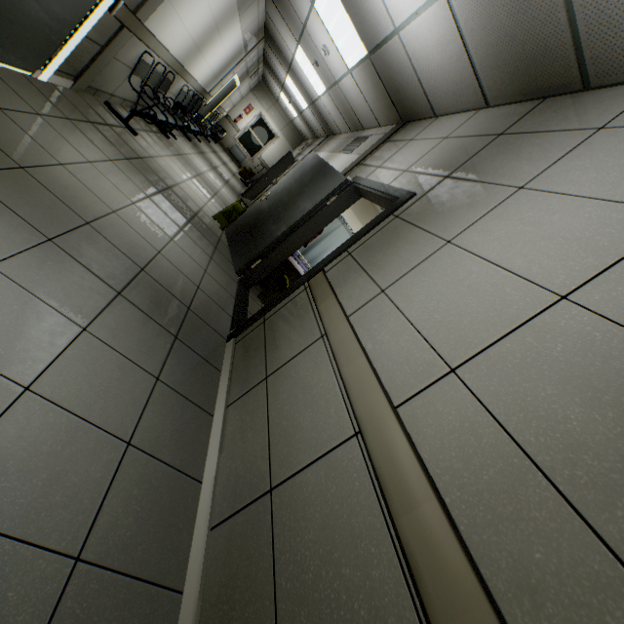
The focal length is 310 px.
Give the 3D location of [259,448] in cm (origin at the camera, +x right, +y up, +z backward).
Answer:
(-28, -74, -170)

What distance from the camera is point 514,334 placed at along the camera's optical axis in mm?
1204

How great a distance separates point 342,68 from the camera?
17.3 ft

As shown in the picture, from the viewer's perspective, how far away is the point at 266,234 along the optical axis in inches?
180

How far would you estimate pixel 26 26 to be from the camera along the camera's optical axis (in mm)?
2699

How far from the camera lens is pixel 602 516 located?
74 cm

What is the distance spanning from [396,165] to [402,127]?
4.98 ft

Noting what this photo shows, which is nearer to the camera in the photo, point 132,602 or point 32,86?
point 132,602

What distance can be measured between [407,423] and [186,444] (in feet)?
4.35

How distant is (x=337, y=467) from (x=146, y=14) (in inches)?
211

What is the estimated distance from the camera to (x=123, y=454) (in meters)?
1.50

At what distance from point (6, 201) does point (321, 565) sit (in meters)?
2.57

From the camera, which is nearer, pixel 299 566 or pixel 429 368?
pixel 299 566

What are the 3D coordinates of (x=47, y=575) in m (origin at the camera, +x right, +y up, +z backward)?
(-0.87, -0.87, -1.03)

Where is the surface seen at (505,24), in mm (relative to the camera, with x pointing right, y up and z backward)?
(1385, 2055, -2232)

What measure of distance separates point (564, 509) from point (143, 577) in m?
1.50

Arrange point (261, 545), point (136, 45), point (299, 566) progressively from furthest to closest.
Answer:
point (136, 45) → point (261, 545) → point (299, 566)

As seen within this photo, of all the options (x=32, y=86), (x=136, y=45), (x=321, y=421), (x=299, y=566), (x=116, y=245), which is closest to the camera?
(x=299, y=566)

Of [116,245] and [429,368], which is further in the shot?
[116,245]

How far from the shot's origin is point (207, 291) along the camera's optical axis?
3432 mm

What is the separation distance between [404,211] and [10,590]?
289 cm

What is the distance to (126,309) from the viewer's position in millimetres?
2164

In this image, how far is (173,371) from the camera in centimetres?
215
